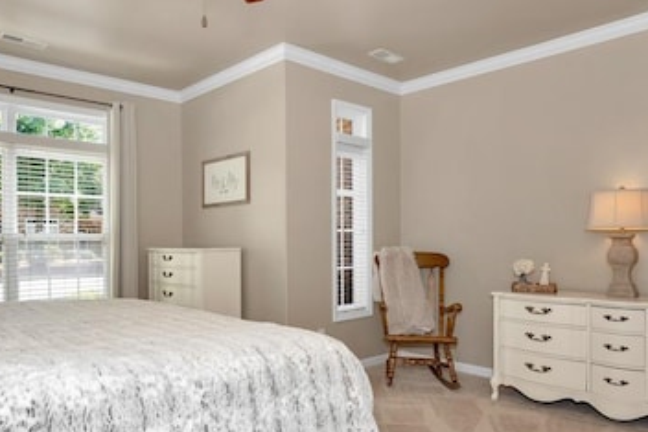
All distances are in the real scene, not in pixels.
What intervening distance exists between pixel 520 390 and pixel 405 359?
0.84 meters

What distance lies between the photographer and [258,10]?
3449 mm

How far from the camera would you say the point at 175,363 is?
1.51 metres

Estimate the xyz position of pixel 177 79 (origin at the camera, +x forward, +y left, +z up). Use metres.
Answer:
(4.71, 1.38, 1.26)

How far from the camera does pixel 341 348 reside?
2.02 m

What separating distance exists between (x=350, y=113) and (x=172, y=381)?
3674mm

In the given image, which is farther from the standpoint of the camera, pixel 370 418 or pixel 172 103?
pixel 172 103

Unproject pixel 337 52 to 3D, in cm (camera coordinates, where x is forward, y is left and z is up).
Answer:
(430, -7, 130)

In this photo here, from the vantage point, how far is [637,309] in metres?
3.42

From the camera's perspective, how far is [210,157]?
187 inches

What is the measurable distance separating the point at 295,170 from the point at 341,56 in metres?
1.02

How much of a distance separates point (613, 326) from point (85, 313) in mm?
3134

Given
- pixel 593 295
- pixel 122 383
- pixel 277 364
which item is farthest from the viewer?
pixel 593 295

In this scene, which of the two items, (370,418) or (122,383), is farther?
(370,418)

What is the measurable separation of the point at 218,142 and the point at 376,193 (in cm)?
153

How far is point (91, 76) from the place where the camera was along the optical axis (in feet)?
14.4

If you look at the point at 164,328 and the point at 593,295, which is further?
the point at 593,295

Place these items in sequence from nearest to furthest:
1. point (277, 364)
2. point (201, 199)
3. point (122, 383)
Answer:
1. point (122, 383)
2. point (277, 364)
3. point (201, 199)

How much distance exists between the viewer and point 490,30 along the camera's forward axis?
401 centimetres

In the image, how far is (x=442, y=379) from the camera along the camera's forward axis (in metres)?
4.21

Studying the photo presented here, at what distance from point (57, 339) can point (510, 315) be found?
3109 millimetres

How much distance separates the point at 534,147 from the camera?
4.40m

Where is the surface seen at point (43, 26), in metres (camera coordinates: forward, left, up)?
(3.41, 1.96, 1.32)
